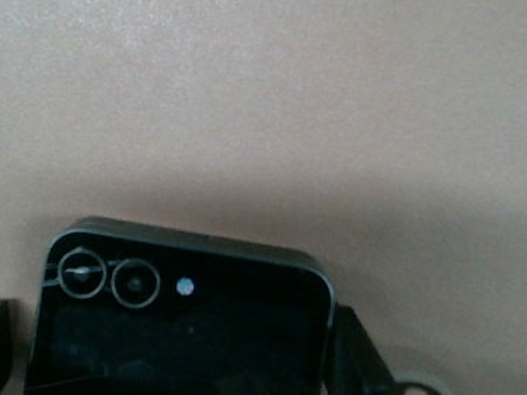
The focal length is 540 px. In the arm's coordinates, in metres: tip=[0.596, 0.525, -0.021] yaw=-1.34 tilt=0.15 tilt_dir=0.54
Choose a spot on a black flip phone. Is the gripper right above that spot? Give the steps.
Black flip phone: at (177, 350)
Where the gripper would land: (172, 318)
Error right in the picture ≈ 0.005 m
Error up in the picture ≈ 0.004 m
Picture right, in the arm's axes = (cos(yaw), sin(yaw)) = (cos(-1.34), sin(-1.34)) = (0.229, -0.973)
Picture up, in the arm's axes = (-sin(yaw), cos(yaw)) = (0.973, 0.229)
Move = error right × picture right + error up × picture up = 0.005 × (0.229, -0.973) + 0.004 × (0.973, 0.229) = (0.005, -0.004) m
Goal = tip + move = (0.596, 0.525) + (0.005, -0.004) = (0.601, 0.521) m
Length of the move = √(0.005² + (-0.004)²) = 0.006 m
Lined up (within 0.02 m)? 0.006 < 0.02, so yes
